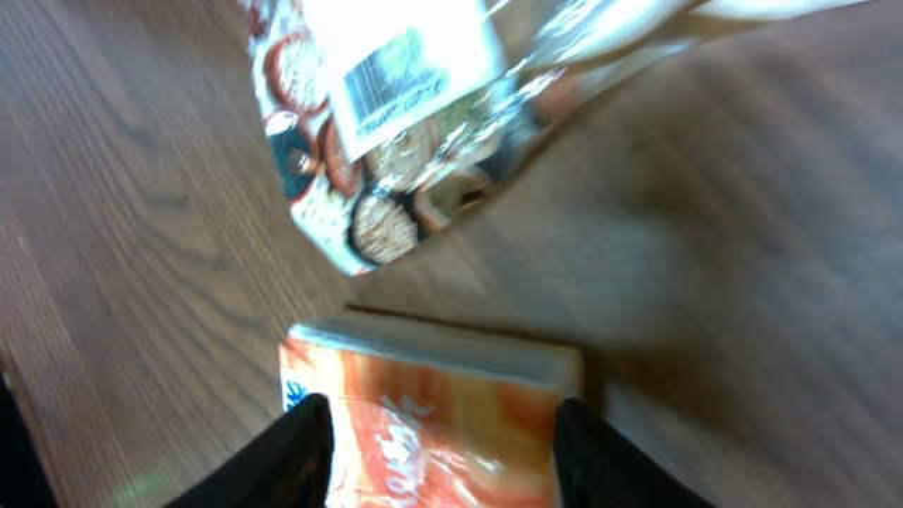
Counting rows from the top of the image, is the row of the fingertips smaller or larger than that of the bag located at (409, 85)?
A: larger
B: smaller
A

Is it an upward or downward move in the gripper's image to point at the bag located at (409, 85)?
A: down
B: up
B

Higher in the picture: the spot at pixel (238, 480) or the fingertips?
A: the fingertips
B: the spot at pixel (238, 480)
A

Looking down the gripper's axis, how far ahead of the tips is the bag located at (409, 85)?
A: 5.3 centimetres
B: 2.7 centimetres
B

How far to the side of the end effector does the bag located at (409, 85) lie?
0.8 centimetres to the left.

